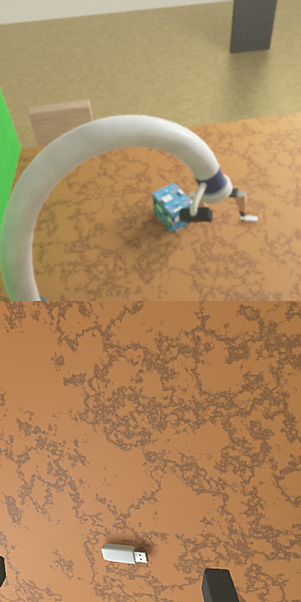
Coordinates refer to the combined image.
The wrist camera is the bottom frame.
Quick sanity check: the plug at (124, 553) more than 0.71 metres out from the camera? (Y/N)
N
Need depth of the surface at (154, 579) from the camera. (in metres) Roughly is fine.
Looks like 0.34 metres.
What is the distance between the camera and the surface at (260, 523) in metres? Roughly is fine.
0.28 metres or so.
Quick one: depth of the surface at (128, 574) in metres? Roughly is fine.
I'd say 0.35 metres.
